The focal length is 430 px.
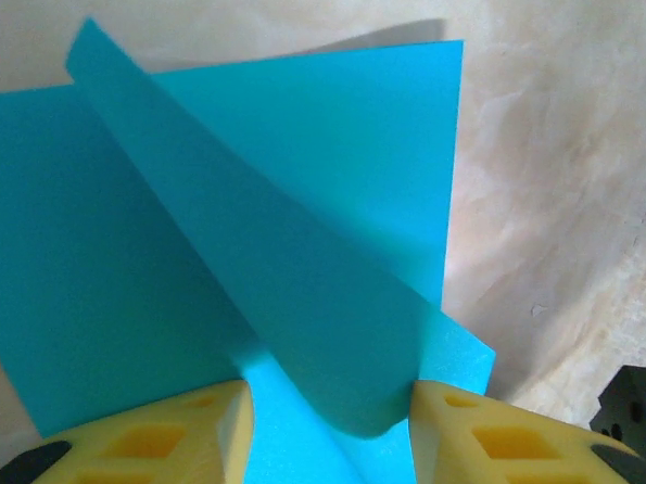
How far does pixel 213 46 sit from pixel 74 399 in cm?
6.1

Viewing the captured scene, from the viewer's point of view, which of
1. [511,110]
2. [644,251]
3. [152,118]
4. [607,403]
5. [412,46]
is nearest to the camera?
[152,118]

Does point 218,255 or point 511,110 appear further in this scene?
point 511,110

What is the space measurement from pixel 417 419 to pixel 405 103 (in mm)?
66

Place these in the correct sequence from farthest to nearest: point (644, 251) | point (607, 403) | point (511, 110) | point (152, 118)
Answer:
point (644, 251)
point (607, 403)
point (511, 110)
point (152, 118)

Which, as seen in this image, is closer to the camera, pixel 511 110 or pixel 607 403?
pixel 511 110

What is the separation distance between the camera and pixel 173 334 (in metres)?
0.075

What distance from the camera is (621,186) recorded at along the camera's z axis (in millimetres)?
204

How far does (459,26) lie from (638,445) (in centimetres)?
14.2

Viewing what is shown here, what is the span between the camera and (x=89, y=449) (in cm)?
6.2

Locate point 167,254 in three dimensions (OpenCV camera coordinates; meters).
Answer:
(-0.026, 0.002, 0.070)

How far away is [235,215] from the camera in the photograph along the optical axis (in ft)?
0.235

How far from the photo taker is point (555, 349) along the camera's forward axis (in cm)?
21.8

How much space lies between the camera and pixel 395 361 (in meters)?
0.091

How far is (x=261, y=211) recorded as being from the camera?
0.073 m

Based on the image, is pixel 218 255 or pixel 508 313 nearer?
pixel 218 255

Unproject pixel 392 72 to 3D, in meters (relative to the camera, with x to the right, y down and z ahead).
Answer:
(0.014, -0.035, 0.088)

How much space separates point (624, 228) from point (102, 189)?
10.09 inches

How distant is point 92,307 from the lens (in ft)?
0.217

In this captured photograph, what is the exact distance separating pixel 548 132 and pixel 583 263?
9.2 centimetres

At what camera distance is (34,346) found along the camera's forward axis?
0.063 meters

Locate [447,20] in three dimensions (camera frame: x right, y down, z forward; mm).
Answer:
(28, -50, 96)

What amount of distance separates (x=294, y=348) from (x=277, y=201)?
0.030 m
